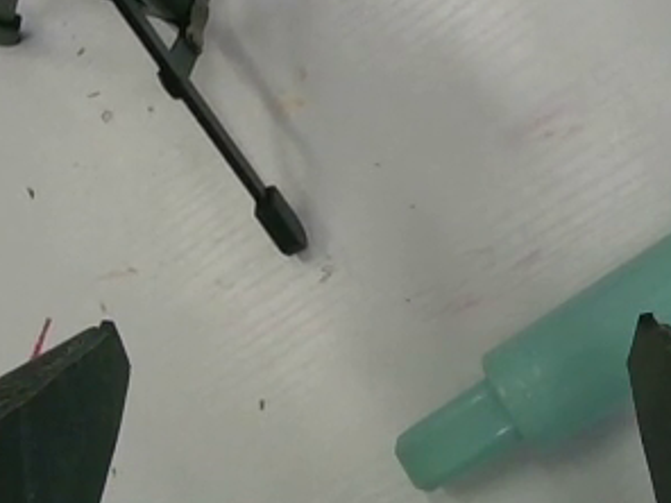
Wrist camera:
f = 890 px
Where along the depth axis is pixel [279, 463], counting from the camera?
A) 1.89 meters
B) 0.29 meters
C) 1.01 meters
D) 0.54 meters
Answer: B) 0.29 meters
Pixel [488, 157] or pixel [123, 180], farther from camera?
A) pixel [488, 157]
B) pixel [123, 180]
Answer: B) pixel [123, 180]
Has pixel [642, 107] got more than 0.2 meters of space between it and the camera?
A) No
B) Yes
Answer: B) Yes
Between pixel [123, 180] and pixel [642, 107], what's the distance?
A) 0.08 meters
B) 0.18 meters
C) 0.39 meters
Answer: B) 0.18 meters
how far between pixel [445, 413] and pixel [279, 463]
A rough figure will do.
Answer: 0.06 meters.
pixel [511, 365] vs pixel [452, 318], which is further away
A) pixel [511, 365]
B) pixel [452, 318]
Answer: B) pixel [452, 318]
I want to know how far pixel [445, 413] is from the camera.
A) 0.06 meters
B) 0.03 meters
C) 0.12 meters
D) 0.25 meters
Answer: D) 0.25 meters
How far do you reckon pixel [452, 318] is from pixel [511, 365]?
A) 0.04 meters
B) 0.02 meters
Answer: A) 0.04 meters
